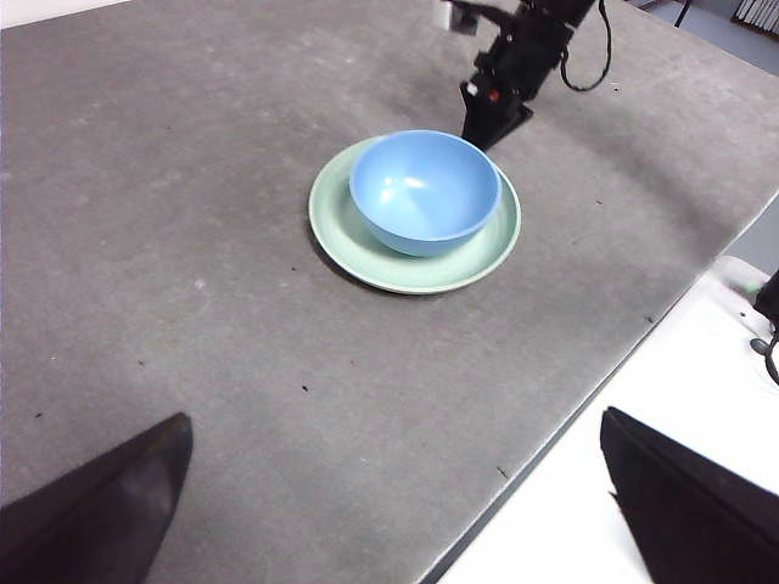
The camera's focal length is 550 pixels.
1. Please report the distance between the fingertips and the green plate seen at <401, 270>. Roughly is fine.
38 centimeters
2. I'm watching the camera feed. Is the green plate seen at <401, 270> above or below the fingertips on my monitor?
above
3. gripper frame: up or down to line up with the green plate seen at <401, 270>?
down
